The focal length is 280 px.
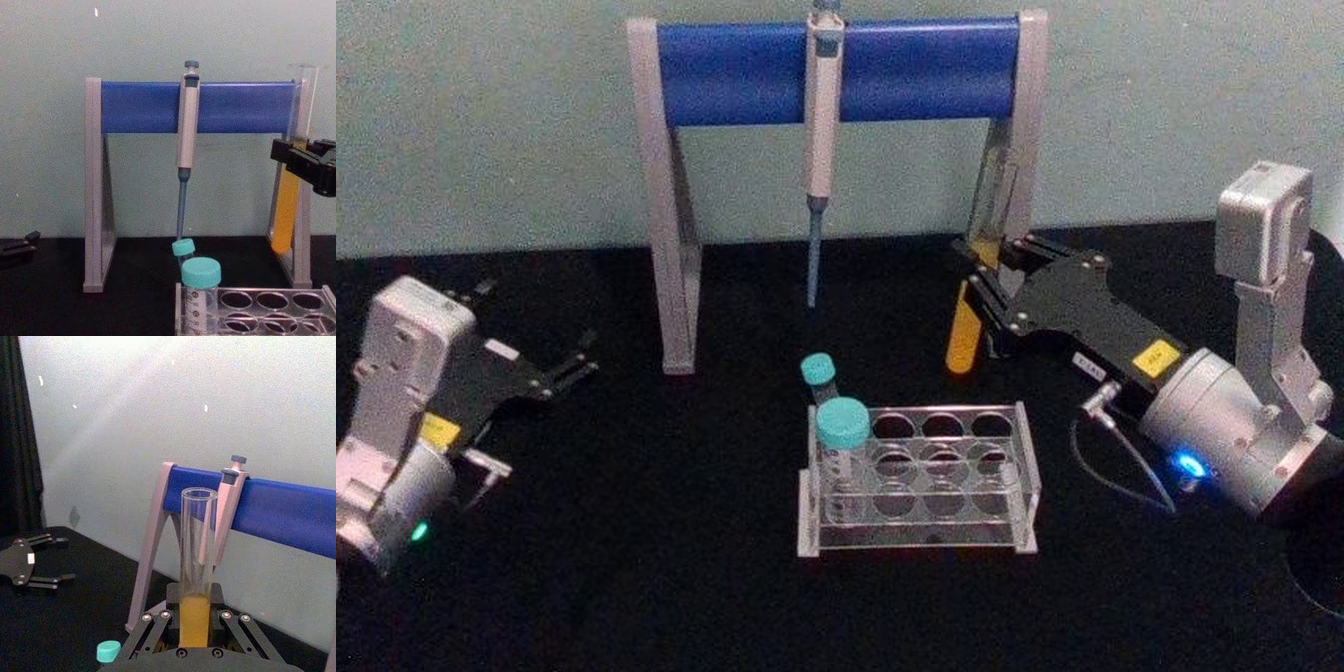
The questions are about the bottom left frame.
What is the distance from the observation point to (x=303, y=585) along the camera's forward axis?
1.361 ft

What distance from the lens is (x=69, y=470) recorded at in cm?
83.7

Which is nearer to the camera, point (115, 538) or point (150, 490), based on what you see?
point (150, 490)

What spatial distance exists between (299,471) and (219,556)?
0.182 meters

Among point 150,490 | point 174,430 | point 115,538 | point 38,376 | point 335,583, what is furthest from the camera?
point 38,376

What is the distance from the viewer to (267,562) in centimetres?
45.0

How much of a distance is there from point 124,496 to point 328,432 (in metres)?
0.463

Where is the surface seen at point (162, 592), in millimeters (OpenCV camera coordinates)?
(-10, 178, 560)

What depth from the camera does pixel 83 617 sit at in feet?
1.568

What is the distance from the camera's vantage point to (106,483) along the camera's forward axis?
2.379ft

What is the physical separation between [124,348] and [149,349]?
3.10 inches

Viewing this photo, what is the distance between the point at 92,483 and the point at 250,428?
477mm

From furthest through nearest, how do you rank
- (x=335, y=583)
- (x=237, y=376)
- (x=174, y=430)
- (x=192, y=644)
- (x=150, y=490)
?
(x=150, y=490) → (x=174, y=430) → (x=237, y=376) → (x=335, y=583) → (x=192, y=644)

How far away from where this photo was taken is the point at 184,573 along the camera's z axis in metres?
0.132

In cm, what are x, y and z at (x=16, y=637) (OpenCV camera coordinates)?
(-23.2, 20.5, 42.9)

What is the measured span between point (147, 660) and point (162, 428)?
1.671ft

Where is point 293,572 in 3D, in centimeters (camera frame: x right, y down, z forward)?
(19.7, 10.7, 42.2)

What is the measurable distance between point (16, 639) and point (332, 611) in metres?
0.476

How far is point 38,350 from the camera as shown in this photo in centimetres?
83.4

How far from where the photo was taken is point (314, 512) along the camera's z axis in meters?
0.278

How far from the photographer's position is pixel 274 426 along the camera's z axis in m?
0.407

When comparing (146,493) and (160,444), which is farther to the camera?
(146,493)
